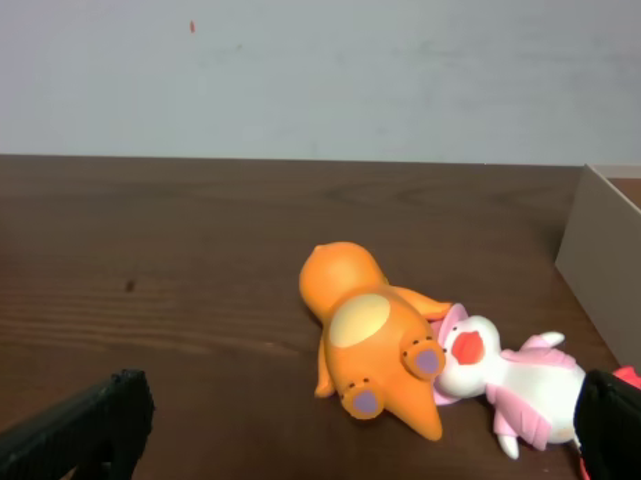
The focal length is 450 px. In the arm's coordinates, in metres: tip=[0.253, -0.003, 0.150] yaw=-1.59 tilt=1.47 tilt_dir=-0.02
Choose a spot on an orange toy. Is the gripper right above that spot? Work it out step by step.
Orange toy: pixel (382, 357)
Where the gripper would land: below the image
Error right in the image: about 0.017 m
Error up in the image: about 0.109 m
Image right, in the arm's axes = (cos(yaw), sin(yaw)) = (cos(-1.59), sin(-1.59)) = (-0.019, -1.000)
Image up, in the arm's axes = (-sin(yaw), cos(yaw)) = (1.000, -0.019)
Move = error right * image right + error up * image up = 0.017 * (-0.019, -1.000) + 0.109 * (1.000, -0.019) = (0.109, -0.019) m
Goal = tip + move = (0.253, -0.003) + (0.109, -0.019) = (0.362, -0.022) m
Length of the move = sqrt(0.109^2 + (-0.019)^2) = 0.111 m
Lined up (within 0.02 m)? 0.111 >= 0.02, so no
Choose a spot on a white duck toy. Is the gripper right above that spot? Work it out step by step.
White duck toy: pixel (529, 379)
Where the gripper would land: below the image
Error right in the image: about 0.102 m
Error up in the image: about 0.111 m
Image right, in the arm's axes = (cos(yaw), sin(yaw)) = (cos(-1.59), sin(-1.59)) = (-0.019, -1.000)
Image up, in the arm's axes = (-sin(yaw), cos(yaw)) = (1.000, -0.019)
Move = error right * image right + error up * image up = 0.102 * (-0.019, -1.000) + 0.111 * (1.000, -0.019) = (0.109, -0.104) m
Goal = tip + move = (0.253, -0.003) + (0.109, -0.104) = (0.362, -0.107) m
Length of the move = sqrt(0.109^2 + (-0.104)^2) = 0.151 m
Lined up (within 0.02 m)? 0.151 >= 0.02, so no
